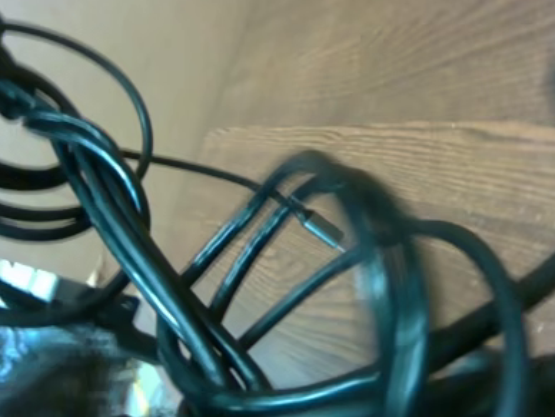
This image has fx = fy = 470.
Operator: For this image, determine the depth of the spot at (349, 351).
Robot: Around 15.7 inches.
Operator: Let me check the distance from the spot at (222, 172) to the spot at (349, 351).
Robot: Around 17.5 inches.
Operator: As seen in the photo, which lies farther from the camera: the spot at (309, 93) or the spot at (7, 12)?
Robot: The spot at (7, 12).
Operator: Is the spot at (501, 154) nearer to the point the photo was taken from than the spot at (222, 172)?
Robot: Yes.
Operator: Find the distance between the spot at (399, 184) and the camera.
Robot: Around 16.3 inches.
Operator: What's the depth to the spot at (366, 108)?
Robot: Around 19.5 inches.
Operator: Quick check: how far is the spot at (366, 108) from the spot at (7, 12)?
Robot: Around 26.8 inches.
